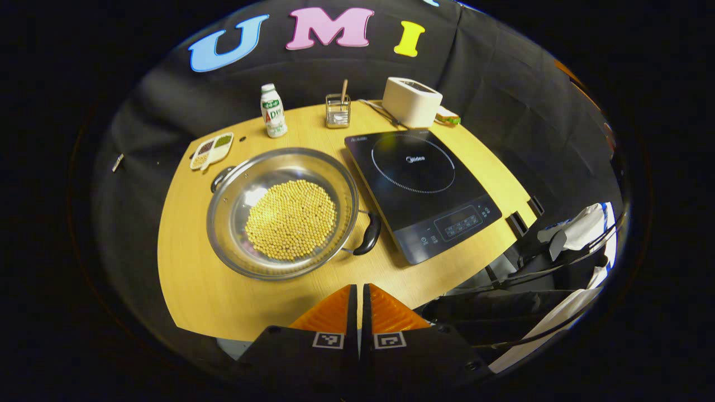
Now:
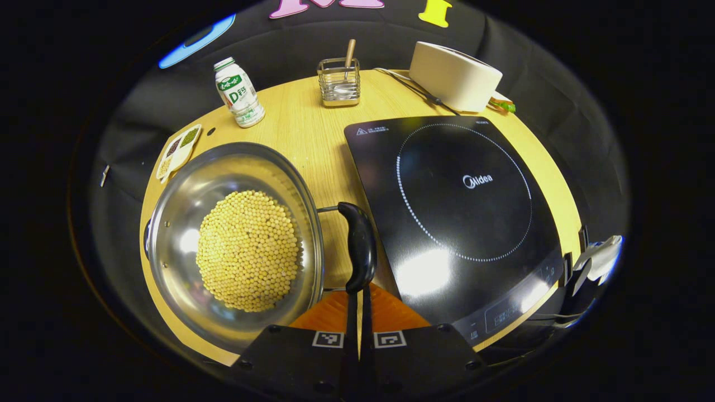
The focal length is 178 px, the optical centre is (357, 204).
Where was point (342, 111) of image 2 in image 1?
[338, 131]
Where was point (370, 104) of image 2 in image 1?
[356, 126]
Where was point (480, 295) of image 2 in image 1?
[425, 206]
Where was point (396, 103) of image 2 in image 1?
[372, 125]
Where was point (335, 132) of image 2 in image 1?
[336, 142]
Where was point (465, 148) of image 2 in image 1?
[408, 145]
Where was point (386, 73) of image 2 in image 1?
[366, 104]
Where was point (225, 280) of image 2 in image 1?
[269, 218]
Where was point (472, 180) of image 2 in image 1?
[411, 158]
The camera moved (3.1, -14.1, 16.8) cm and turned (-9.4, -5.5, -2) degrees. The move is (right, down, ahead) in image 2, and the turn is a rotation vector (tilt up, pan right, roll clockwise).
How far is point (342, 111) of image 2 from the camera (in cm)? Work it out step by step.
In image 1: (338, 131)
Lens distortion: too large to triangulate
Depth by eye: about 30.0 cm
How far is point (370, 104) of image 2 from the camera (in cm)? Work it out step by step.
In image 1: (356, 126)
Lens distortion: too large to triangulate
Depth by eye: about 30.9 cm
